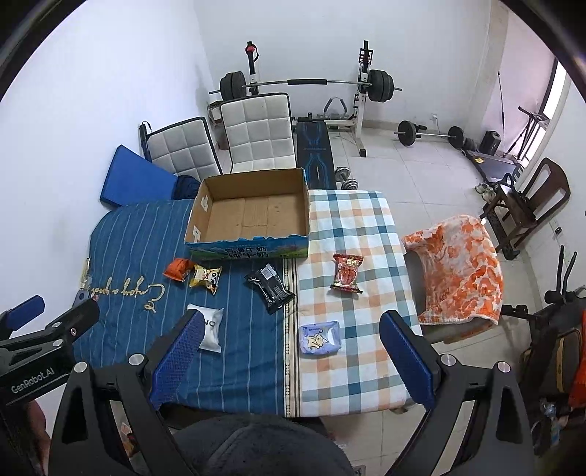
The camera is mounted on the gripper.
**Compared with the barbell rack at column 308, row 82, is the yellow packet at column 207, row 277 closer to the camera?**
yes

**Compared with the orange packet at column 178, row 269, is the blue cushion at column 137, row 179 closer to the camera?**
no

**Compared with the open cardboard box at column 253, row 216, is the black packet at column 271, row 287 closer to the camera?**
yes

**Compared with the checked sheet at column 366, row 234, is the pale blue packet at column 321, row 338 closer to the camera?**
yes

**Compared with the blue striped quilt at column 139, row 253, is the orange patterned blanket at column 458, row 267 closer to the camera?**
yes

**At what distance from the camera does the red packet at column 346, row 273 appear? Roughly is fine.**
0.68m

